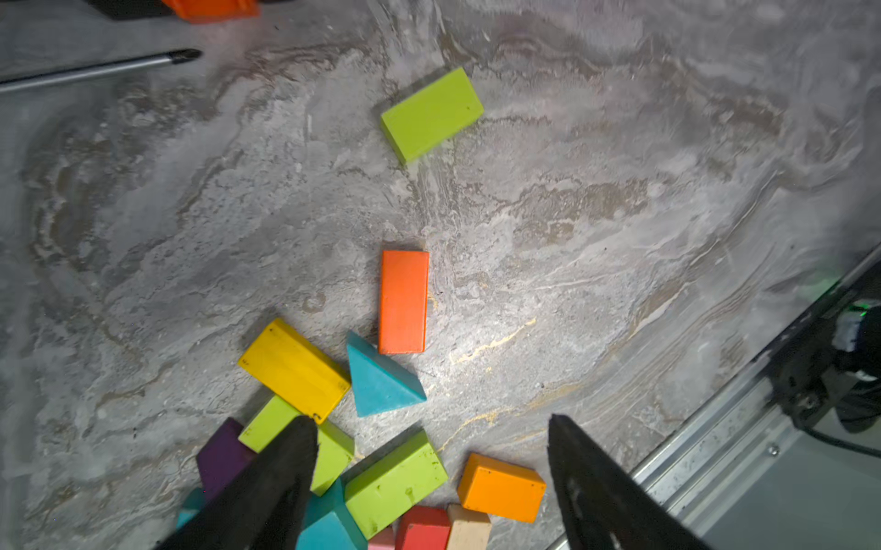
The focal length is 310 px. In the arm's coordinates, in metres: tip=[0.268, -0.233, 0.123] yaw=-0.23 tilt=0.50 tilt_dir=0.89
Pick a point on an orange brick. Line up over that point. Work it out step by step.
Orange brick: pixel (403, 302)
Spot straight below the gripper: (398, 344)
Offset right in the picture ≈ 0.003 m
Offset up in the picture ≈ 0.024 m
Picture right, in the arm's axes = (cos(yaw), sin(yaw)) = (cos(-0.23), sin(-0.23)) = (0.974, -0.228)
Picture up, in the arm's axes = (-sin(yaw), cos(yaw)) = (0.228, 0.974)
Move = offset right · picture right + offset up · picture up = 0.003 · (0.974, -0.228) + 0.024 · (0.228, 0.974) = (0.008, 0.023) m
New position = tip + move = (0.268, -0.233) + (0.008, 0.023) = (0.276, -0.210) m
Length of the move = √(0.008² + 0.023²) = 0.024 m
Lined up before the move (within 0.02 m)? 0.024 ≥ 0.02, so no
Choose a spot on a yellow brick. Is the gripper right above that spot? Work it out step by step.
Yellow brick: pixel (294, 370)
Spot straight below the gripper: (398, 344)
Offset right in the picture ≈ -0.060 m
Offset up in the picture ≈ -0.012 m
Picture right, in the arm's axes = (cos(yaw), sin(yaw)) = (cos(-0.23), sin(-0.23)) = (0.974, -0.228)
Picture up, in the arm's axes = (-sin(yaw), cos(yaw)) = (0.228, 0.974)
Move = offset right · picture right + offset up · picture up = -0.060 · (0.974, -0.228) + (-0.012) · (0.228, 0.974) = (-0.061, 0.002) m
New position = tip + move = (0.268, -0.233) + (-0.061, 0.002) = (0.207, -0.231) m
Length of the move = √((-0.061)² + 0.002²) = 0.061 m
Lined up (within 0.02 m)? 0.061 ≥ 0.02, so no
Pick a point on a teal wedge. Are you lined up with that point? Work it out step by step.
Teal wedge: pixel (381, 380)
Spot straight below the gripper: (398, 344)
Offset right in the picture ≈ -0.011 m
Offset up in the picture ≈ -0.016 m
Picture right, in the arm's axes = (cos(yaw), sin(yaw)) = (cos(-0.23), sin(-0.23)) = (0.974, -0.228)
Picture up, in the arm's axes = (-sin(yaw), cos(yaw)) = (0.228, 0.974)
Move = offset right · picture right + offset up · picture up = -0.011 · (0.974, -0.228) + (-0.016) · (0.228, 0.974) = (-0.014, -0.013) m
New position = tip + move = (0.268, -0.233) + (-0.014, -0.013) = (0.254, -0.246) m
Length of the move = √((-0.014)² + (-0.013)²) = 0.019 m
Lined up (within 0.02 m)? 0.019 < 0.02, so yes
